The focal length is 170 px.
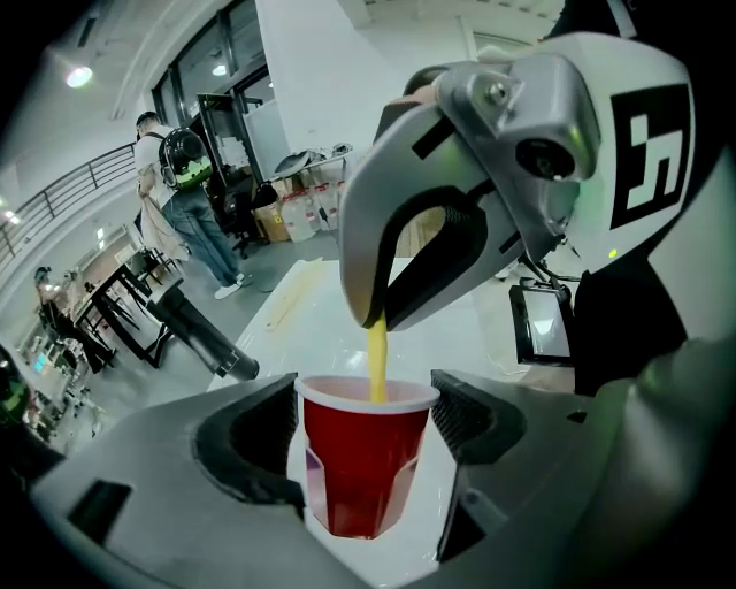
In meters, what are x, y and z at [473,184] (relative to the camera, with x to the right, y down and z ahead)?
(0.051, -0.051, 0.067)

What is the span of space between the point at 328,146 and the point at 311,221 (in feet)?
3.393

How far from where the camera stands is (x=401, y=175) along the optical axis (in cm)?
6.5

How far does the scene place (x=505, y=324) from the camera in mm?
960

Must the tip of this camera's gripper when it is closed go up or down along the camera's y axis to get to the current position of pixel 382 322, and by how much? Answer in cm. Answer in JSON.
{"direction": "up", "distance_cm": 3.2}

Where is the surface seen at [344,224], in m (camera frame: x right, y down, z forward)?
(-0.010, -0.032, 0.080)

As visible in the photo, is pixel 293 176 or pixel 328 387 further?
pixel 293 176

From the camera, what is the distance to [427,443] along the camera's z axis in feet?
0.493

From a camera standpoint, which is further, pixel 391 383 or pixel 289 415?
pixel 391 383

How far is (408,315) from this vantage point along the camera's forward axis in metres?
0.115

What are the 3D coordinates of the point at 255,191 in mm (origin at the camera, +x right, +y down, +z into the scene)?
(-1374, -1252, 1793)

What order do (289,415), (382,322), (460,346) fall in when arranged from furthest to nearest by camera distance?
(460,346) → (382,322) → (289,415)

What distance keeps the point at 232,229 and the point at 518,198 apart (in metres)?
2.604

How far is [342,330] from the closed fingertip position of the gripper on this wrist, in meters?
0.182

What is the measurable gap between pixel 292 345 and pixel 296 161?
1.865 meters

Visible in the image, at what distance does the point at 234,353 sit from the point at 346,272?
0.131 m

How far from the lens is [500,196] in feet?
0.229

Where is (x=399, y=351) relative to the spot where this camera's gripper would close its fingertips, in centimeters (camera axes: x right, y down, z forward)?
(4.2, 3.5, 13.4)

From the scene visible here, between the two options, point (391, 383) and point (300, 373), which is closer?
point (391, 383)

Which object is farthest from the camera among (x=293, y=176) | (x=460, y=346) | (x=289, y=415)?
(x=293, y=176)

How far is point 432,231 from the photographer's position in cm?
182.8

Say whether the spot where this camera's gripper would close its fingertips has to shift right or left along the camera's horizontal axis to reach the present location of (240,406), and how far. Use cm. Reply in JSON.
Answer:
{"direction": "left", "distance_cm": 3.9}

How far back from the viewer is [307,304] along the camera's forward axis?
331mm

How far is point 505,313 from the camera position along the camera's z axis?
3.348 ft

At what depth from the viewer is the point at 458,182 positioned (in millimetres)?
66

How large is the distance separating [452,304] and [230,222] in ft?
8.233

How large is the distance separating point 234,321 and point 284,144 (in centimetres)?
262.5
